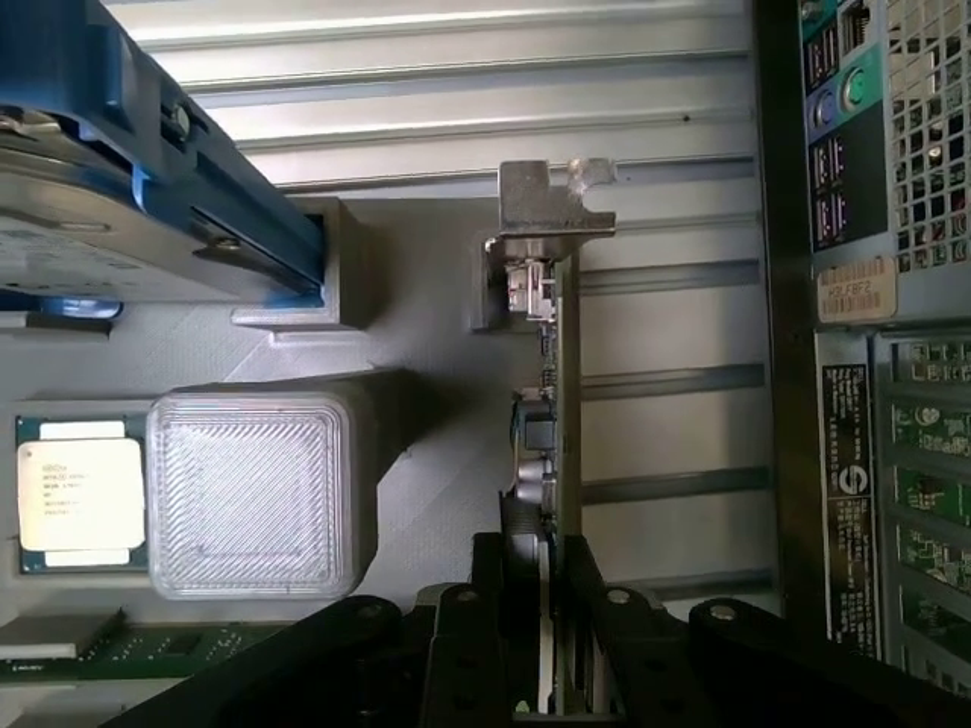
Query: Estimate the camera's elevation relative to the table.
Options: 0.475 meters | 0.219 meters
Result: 0.219 meters
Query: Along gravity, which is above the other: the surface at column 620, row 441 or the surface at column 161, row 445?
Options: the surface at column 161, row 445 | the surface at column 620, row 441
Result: the surface at column 161, row 445
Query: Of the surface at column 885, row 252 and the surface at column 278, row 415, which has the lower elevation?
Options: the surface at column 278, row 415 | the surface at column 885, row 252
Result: the surface at column 885, row 252
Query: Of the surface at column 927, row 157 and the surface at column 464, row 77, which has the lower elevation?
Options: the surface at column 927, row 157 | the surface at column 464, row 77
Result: the surface at column 464, row 77
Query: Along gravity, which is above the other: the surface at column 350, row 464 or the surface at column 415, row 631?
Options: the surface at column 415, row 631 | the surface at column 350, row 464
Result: the surface at column 350, row 464
